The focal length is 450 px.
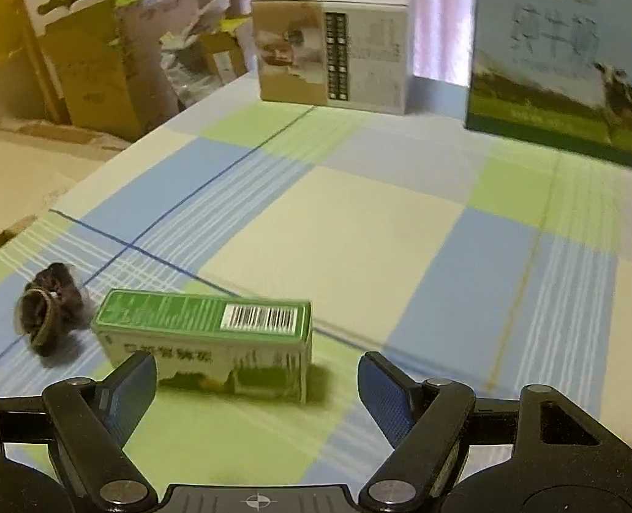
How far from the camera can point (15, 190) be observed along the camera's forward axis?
37.87 inches

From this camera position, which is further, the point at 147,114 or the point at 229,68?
the point at 147,114

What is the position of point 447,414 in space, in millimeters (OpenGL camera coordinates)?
(26, -30, -83)

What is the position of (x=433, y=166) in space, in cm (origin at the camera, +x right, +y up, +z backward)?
(11.4, 8.5, -42.5)

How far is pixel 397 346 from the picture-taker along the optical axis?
0.275 m

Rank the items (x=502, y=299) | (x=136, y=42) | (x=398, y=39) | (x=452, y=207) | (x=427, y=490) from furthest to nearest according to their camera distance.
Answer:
(x=136, y=42)
(x=398, y=39)
(x=452, y=207)
(x=502, y=299)
(x=427, y=490)

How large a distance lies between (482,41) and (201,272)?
0.353m

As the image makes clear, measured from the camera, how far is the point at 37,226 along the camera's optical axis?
0.374 m

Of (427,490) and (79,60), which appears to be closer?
(427,490)

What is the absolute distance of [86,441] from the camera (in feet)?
0.215

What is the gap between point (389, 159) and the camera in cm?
43.6

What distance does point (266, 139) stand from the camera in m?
0.471

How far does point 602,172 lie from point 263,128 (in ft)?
1.243

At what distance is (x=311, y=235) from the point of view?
1.164 ft

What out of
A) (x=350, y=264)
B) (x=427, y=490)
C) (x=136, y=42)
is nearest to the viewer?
(x=427, y=490)

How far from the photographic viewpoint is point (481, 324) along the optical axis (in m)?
0.284

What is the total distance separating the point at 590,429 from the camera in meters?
0.071

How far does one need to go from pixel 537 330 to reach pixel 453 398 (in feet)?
0.733

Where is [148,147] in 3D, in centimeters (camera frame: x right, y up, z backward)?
(-18.3, 12.1, -47.3)

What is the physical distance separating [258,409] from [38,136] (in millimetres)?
1317

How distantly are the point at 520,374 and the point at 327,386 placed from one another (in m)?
0.118

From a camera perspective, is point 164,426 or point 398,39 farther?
point 398,39

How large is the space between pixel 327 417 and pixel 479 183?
267mm
